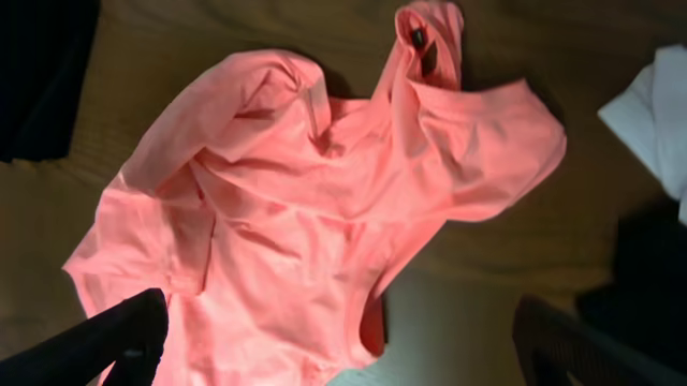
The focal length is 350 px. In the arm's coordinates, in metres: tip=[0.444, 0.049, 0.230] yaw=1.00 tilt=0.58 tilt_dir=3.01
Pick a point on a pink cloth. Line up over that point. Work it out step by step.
Pink cloth: pixel (284, 189)
Where the gripper would land: (409, 251)
Gap right in the picture ≈ -0.127 m
Gap up in the picture ≈ 0.060 m
Picture right, in the arm's axes = (cos(yaw), sin(yaw)) = (cos(1.00), sin(1.00)) = (0.540, 0.841)
Picture up, in the arm's axes = (-sin(yaw), cos(yaw)) = (-0.841, 0.540)
Move = gap right × picture right + gap up × picture up = -0.127 × (0.540, 0.841) + 0.060 × (-0.841, 0.540) = (-0.119, -0.074) m
Target = tip + move = (0.444, 0.049) + (-0.119, -0.074) = (0.325, -0.025) m
Distance to move = √((-0.119)² + (-0.074)²) = 0.140 m
Lined up already (within 0.02 m)? 0.140 ≥ 0.02, so no
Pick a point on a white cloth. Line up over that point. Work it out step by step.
White cloth: pixel (645, 114)
Where the gripper would land: (409, 251)
Gap right in the picture ≈ 0.184 m
Gap up in the picture ≈ 0.112 m
Picture right, in the arm's axes = (cos(yaw), sin(yaw)) = (cos(1.00), sin(1.00)) = (0.540, 0.841)
Picture up, in the arm's axes = (-sin(yaw), cos(yaw)) = (-0.841, 0.540)
Move = gap right × picture right + gap up × picture up = 0.184 × (0.540, 0.841) + 0.112 × (-0.841, 0.540) = (0.005, 0.215) m
Target = tip + move = (0.444, 0.049) + (0.005, 0.215) = (0.449, 0.264) m
Distance to move = √(0.005² + 0.215²) = 0.215 m
Lined up already (within 0.02 m)? 0.215 ≥ 0.02, so no
